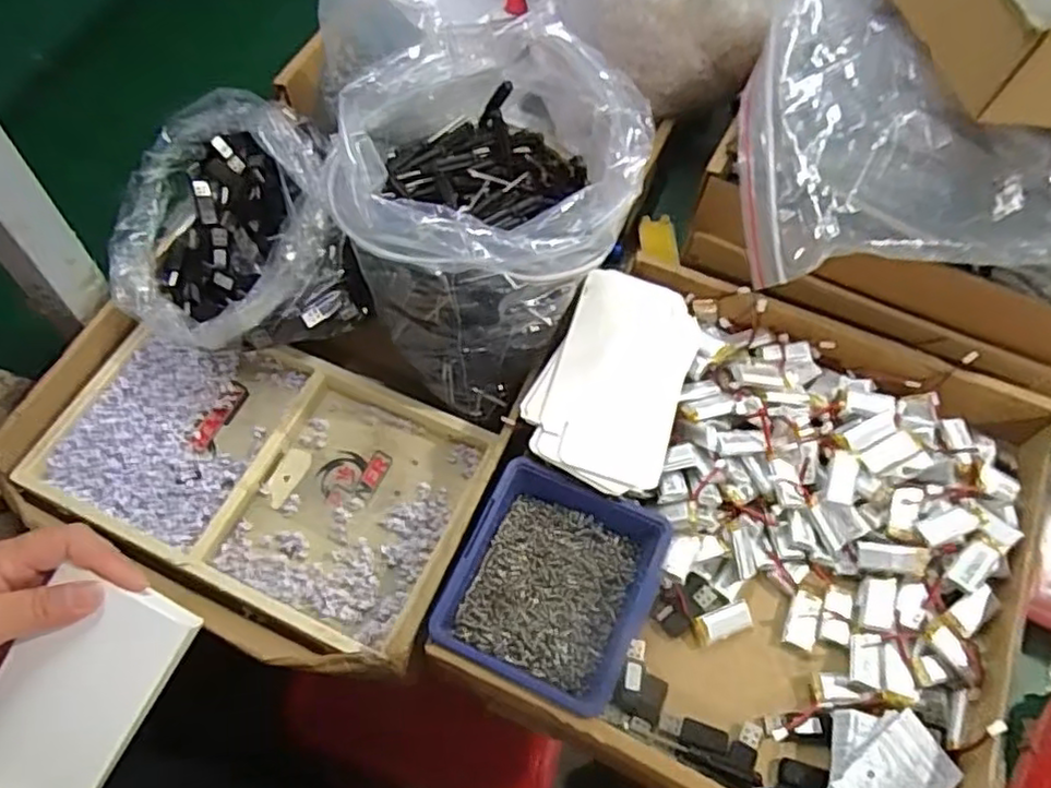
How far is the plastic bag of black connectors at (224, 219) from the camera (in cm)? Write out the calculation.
Endpoints: (231, 88), (231, 348)
True size ~ 21.1 cm
Apparent size = 348 - 88 = 260 px
Focal length ~ 720 px
Distance from the camera = focal length * true size / apparent size = 720 * 21.1 / 260 = 58.4 cm
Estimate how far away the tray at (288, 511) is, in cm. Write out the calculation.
Endpoints: (20, 406), (445, 572)
True size ~ 35.3 cm
Apparent size = sqrt((445 - 20)**2 + (572 - 406)**2) = 456 px
Distance from the camera = focal length * true size / apparent size = 720 * 35.3 / 456 = 55.7 cm
